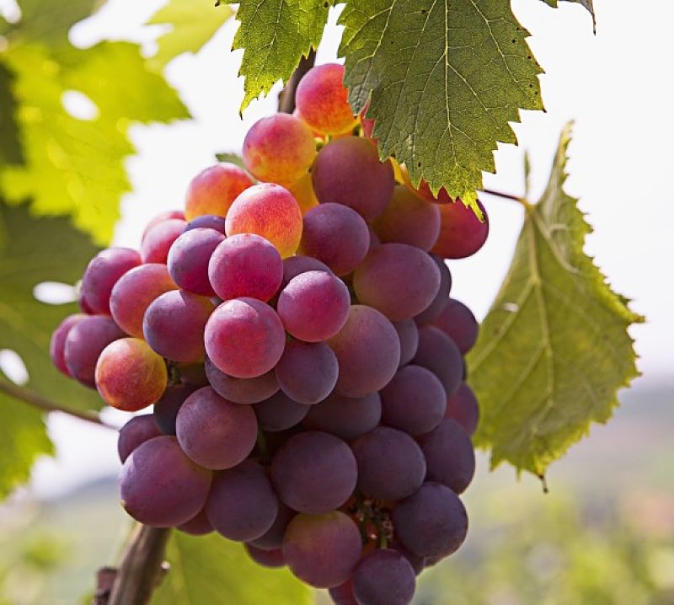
> Are the camera and the green leaf seen at column 551, row 339 separated by more than 600 millimeters? (yes/no)
No.
> What's the z-distance of the grape seen at column 163, row 484 from the camera?
Roughly 304 millimeters.
> distance from camera to pixel column 317, row 293?
Roughly 290 millimeters.
> In this picture, how far from the camera is the orange-tinged grape seen at column 131, row 375?
Roughly 310 millimeters.
> please estimate depth for pixel column 556, row 323
Roughly 412 millimeters.
